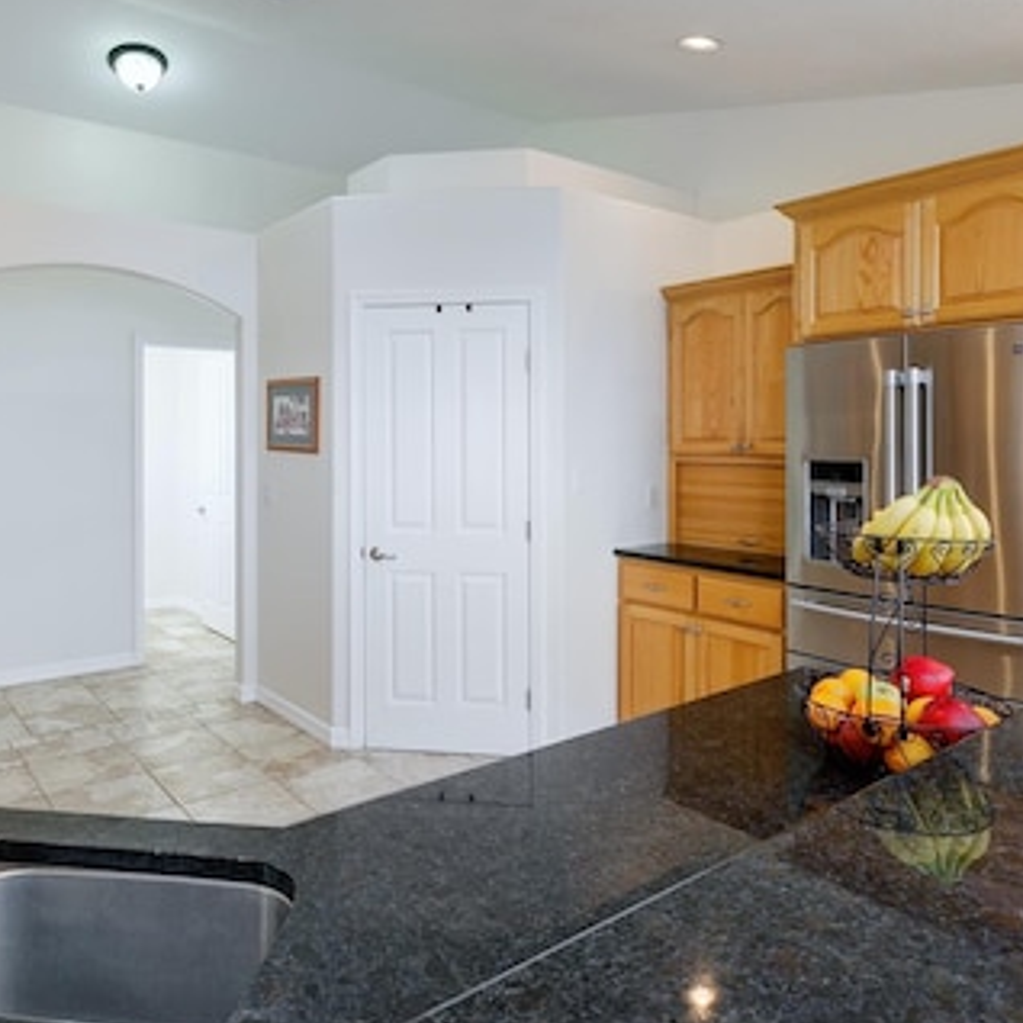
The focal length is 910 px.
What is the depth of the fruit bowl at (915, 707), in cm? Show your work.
Edges: (817, 737), (990, 706)
Physical size ≈ 25.1 cm
Size in pixels = √((990 − 817)² + (737 − 706)²) = 176 px
Depth = focal length × physical size / size in pixels = 910 × 25.1 / 176 = 129.8 cm
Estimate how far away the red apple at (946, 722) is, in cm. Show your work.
Edges: (912, 725), (990, 725)
Physical size ≈ 11.1 cm
Size in pixels = 990 − 912 = 78 px
Depth = focal length × physical size / size in pixels = 910 × 11.1 / 78 = 129.5 cm
